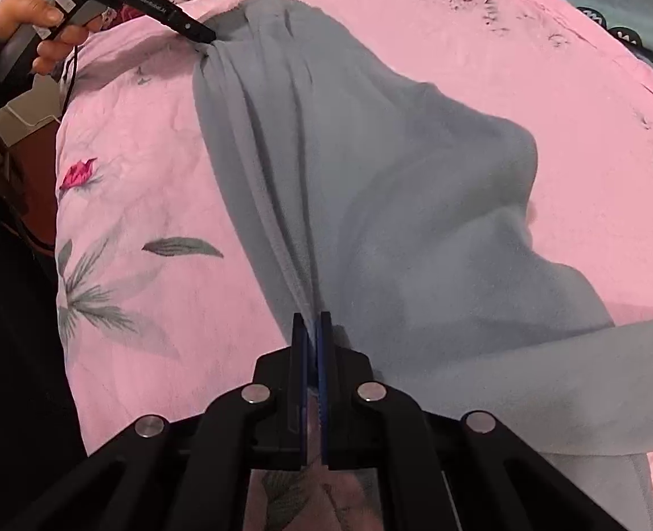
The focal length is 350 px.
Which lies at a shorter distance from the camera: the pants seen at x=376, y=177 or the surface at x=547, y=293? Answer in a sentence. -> The surface at x=547, y=293 sits closer.
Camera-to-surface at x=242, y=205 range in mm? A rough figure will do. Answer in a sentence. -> I'd estimate 176 mm.
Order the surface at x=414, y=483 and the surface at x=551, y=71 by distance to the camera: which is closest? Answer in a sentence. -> The surface at x=414, y=483 is closest.
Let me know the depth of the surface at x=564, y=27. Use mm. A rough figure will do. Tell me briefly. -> Approximately 354 mm.
